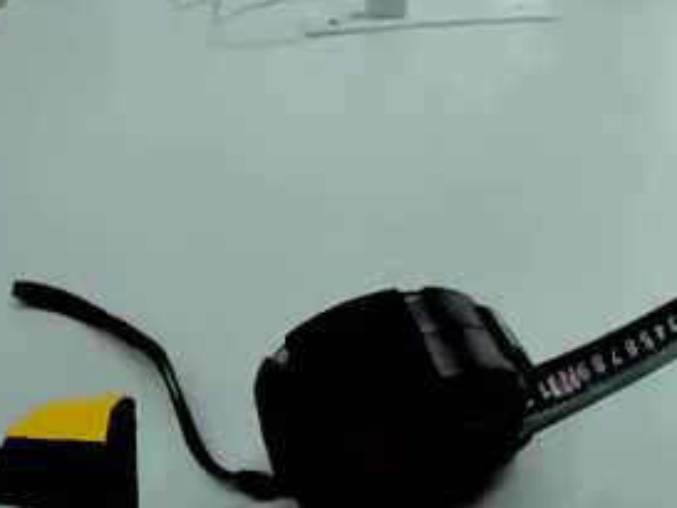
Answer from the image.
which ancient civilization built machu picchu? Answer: the inca
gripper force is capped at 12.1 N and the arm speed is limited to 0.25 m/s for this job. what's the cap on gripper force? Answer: 12.1 N
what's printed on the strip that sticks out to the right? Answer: it has a row of pale numbers on a dark background, with a reddish mark near one end.
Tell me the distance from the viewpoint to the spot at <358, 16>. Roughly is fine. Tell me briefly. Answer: Roughly 53cm.
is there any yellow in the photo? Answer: yes, there's a yellow patch on the object in the lower left corner.
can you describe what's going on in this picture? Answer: a black tape measure with a wrist strap sits on a pale surface, with its blade pulled out toward the right. a black and yellow object pokes in at the lower left corner, and there's a thin, light-coloured item with some faint lines near the top edge.
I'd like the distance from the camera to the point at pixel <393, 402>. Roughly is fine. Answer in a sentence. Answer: I'd estimate 13cm.
